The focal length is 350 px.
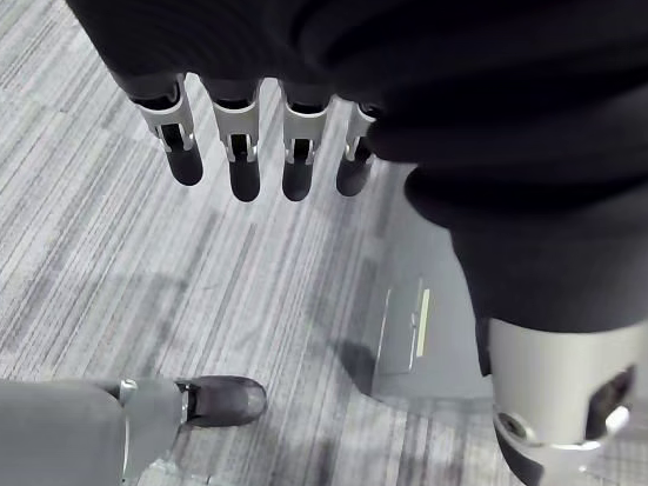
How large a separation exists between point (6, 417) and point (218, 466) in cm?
37.2

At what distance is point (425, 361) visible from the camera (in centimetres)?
46.5

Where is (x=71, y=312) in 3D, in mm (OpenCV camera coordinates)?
(-362, 99, 499)

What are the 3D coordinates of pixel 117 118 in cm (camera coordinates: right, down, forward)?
(-36.5, -21.9, 61.7)

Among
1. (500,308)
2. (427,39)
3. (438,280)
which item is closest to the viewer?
(427,39)

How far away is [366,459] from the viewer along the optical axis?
530 millimetres

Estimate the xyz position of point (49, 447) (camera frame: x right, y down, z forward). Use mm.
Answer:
(-158, 118, 199)

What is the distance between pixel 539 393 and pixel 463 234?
4.8 centimetres

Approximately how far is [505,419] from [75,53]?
2.748ft

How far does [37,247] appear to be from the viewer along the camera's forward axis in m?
0.517

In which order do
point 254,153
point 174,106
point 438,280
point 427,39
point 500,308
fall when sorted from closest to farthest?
1. point 427,39
2. point 500,308
3. point 174,106
4. point 254,153
5. point 438,280

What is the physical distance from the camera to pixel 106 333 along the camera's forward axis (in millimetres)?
500

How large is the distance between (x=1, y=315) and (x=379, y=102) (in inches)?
24.76

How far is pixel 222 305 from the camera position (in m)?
0.553

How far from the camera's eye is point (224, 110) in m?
0.127

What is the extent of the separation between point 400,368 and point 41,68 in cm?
78.7

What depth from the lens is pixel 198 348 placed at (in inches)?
20.58

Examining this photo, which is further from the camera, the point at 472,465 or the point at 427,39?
the point at 472,465

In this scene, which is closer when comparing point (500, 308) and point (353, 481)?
point (500, 308)

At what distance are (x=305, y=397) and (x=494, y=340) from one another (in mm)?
505

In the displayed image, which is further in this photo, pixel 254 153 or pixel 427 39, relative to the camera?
pixel 254 153

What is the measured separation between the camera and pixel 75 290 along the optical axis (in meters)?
0.510

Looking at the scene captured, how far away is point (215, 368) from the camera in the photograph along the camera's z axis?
52.0 cm
